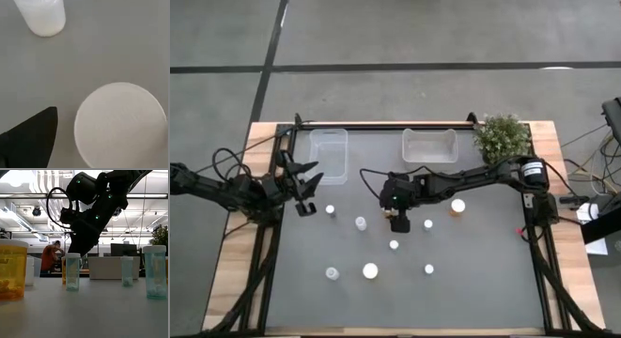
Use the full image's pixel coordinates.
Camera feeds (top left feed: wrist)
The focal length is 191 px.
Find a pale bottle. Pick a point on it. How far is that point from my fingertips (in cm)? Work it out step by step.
Where the fingertips would meet: pixel (118, 115), depth ~ 10.9 cm
Pale bottle: pixel (40, 7), depth ~ 12.7 cm
Ahead = object depth - fingertip depth = 12.7 - 10.9 = 1.8 cm
Right of the fingertips ~ -5.1 cm
Down from the fingertips ~ -6.9 cm
Distance = sqrt(ahead**2 + right**2 + down**2) = sqrt(1.8**2 + (-5.1)**2 + (-6.9)**2) = 8.8 cm
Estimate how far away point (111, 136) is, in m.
0.084
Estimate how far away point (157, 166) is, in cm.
14.5
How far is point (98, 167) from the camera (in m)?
0.083
